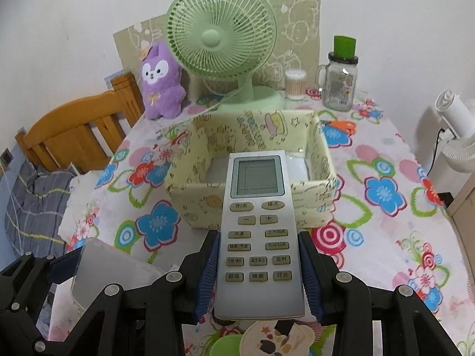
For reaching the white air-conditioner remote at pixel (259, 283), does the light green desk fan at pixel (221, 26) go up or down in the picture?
Down
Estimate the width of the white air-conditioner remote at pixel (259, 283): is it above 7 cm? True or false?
False
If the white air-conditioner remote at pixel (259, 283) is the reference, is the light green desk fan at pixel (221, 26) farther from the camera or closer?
Farther
